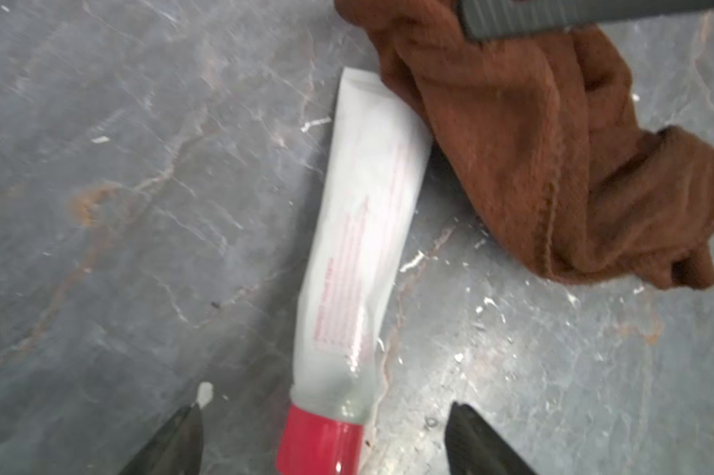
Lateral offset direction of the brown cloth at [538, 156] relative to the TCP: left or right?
right
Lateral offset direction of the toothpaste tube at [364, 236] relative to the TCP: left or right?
right
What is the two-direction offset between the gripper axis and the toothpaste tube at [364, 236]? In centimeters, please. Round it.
right: 1, then up: 2
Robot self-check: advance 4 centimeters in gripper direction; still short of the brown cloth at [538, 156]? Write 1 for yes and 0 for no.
1
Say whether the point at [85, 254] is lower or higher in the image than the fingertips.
higher
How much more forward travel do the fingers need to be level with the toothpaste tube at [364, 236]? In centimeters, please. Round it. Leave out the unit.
5
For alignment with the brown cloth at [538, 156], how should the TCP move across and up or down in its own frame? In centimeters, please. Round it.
right: 8, then up: 5
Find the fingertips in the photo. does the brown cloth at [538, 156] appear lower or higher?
higher
